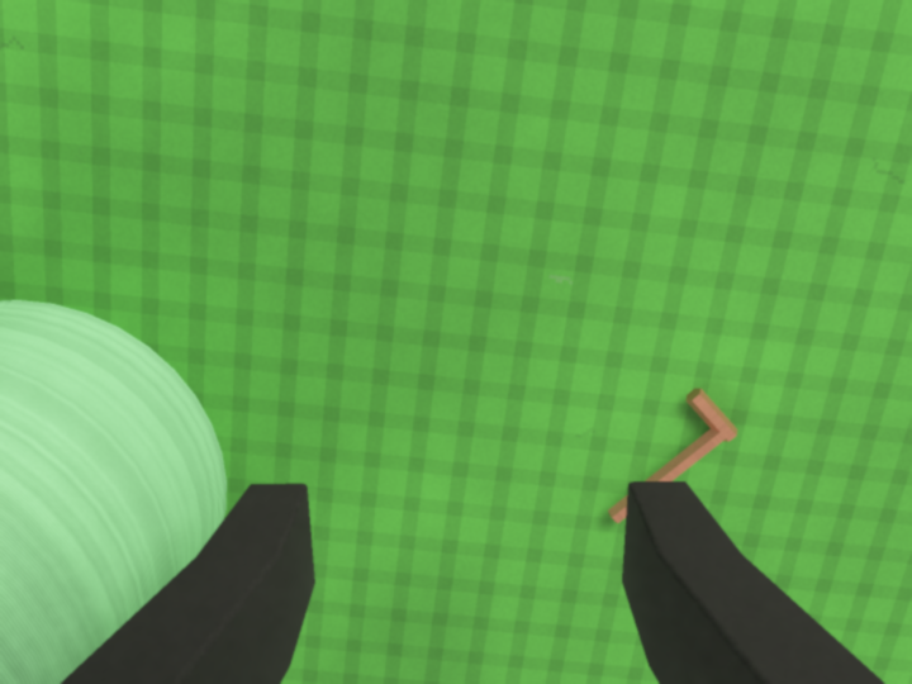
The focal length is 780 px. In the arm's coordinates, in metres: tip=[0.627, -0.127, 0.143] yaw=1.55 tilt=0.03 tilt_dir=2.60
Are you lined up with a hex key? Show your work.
Hex key: pixel (694, 450)
Going straight down, the gripper lands at: (462, 391)
Error right in the image ≈ 0.052 m
Error up in the image ≈ -0.013 m
Image right, in the arm's axes = (cos(yaw), sin(yaw)) = (cos(1.55), sin(1.55)) = (0.021, 1.000)
Image up, in the arm's axes = (-sin(yaw), cos(yaw)) = (-1.000, 0.021)
Move = error right × image right + error up × image up = 0.052 × (0.021, 1.000) + (-0.013) × (-1.000, 0.021) = (0.014, 0.052) m
Goal = tip + move = (0.627, -0.127) + (0.014, 0.052) = (0.641, -0.075) m
Distance to move = √(0.014² + 0.052²) = 0.054 m
Lined up (within 0.02 m)? 0.054 ≥ 0.02, so no
